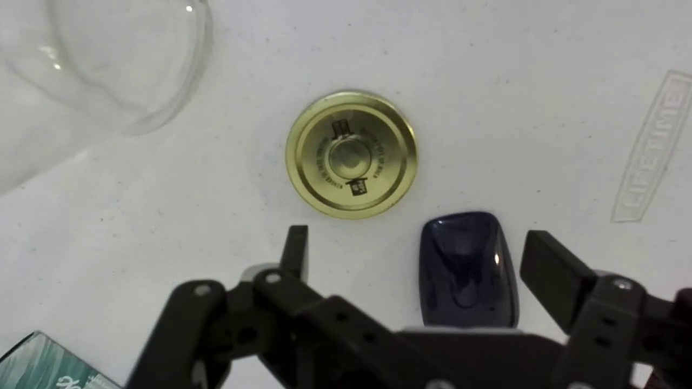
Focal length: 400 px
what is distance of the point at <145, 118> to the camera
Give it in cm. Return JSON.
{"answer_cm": 20.5}
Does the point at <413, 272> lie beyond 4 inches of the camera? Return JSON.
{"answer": true}
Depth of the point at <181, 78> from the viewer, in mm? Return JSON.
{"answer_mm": 196}
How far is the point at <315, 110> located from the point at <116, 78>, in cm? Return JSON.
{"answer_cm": 10.0}
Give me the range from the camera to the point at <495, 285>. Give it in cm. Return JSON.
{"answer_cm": 20.9}
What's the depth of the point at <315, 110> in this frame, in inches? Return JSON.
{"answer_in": 7.5}
